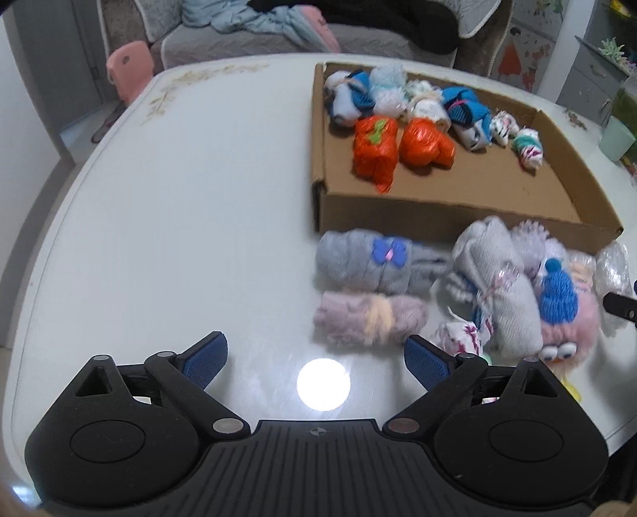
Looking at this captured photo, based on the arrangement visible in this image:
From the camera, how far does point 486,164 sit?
0.878 feet

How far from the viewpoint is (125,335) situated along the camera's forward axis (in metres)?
0.171

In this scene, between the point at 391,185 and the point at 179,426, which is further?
the point at 391,185

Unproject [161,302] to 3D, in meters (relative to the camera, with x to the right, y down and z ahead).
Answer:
(-0.108, 0.022, 0.185)

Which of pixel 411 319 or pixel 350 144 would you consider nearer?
pixel 411 319

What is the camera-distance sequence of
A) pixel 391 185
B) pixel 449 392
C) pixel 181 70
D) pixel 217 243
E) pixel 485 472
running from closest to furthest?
pixel 485 472, pixel 449 392, pixel 217 243, pixel 391 185, pixel 181 70

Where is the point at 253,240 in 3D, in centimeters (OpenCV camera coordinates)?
(-4.7, -2.1, 21.3)

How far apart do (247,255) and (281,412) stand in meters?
0.108

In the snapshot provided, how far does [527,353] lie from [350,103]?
0.254m

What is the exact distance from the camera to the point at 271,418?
153 millimetres

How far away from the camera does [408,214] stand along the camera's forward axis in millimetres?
185

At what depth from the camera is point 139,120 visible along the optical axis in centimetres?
30.6

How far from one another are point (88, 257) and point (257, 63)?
0.390m

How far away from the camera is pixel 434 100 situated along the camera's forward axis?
0.265 metres

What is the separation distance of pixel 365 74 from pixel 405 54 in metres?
0.887

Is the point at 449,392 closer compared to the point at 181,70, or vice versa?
the point at 449,392

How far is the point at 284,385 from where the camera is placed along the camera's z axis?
0.534 feet

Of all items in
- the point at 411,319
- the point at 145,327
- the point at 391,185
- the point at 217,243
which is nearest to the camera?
the point at 411,319

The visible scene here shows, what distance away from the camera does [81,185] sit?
246mm

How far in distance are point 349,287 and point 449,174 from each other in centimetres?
16.8

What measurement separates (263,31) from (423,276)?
107.2cm

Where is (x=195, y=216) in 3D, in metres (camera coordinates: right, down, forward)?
(-0.099, -0.043, 0.223)

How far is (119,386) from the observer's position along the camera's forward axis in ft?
0.214
